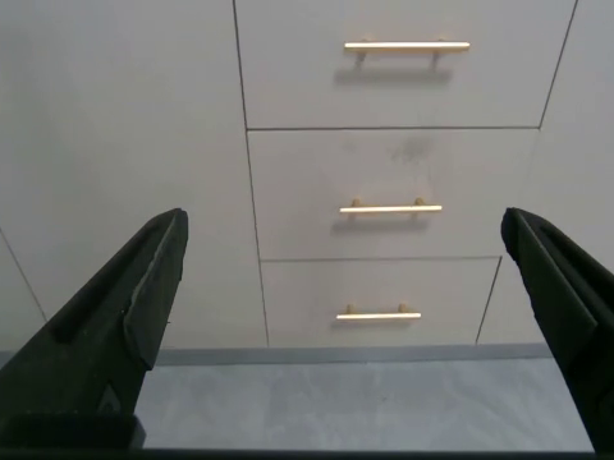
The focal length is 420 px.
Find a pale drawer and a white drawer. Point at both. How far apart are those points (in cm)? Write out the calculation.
Pale drawer: at (441, 288), depth ~ 75.8 cm
White drawer: at (479, 87), depth ~ 55.0 cm
Gap in the image plane ~ 29.5 cm
Depth gap = 75.8 - 55.0 = 20.8 cm
Total distance = sqrt(gap in the image plane**2 + depth gap**2) = sqrt(29.5**2 + 20.8**2) = 36.1 cm
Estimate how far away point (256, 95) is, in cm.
54.6
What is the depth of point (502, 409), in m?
0.80
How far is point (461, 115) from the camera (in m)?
0.57
